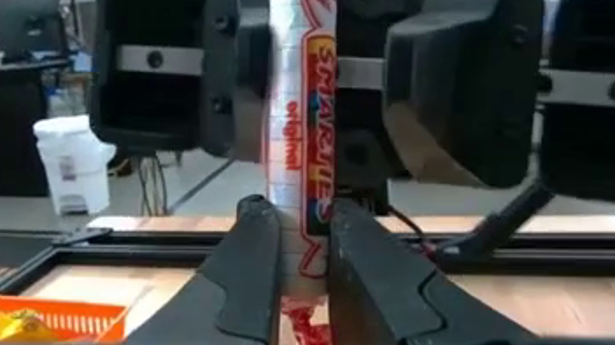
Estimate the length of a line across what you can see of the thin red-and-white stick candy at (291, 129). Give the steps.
True span ~ 1.2 cm
Opposite edges: (267, 128), (333, 131)
Span in the image = sqrt((333 - 267)**2 + (131 - 128)**2) = 66 px
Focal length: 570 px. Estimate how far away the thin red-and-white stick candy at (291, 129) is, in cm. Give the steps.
Depth = focal length * true span / span in the image = 570 * 1.2 / 66 = 10.4 cm
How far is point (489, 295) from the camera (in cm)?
55.1
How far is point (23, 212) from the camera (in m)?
3.852
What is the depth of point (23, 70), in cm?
409.4
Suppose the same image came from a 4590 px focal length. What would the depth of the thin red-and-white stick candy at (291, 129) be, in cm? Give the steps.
Depth = focal length * true span / span in the image = 4590 * 1.2 / 66 = 83.5 cm
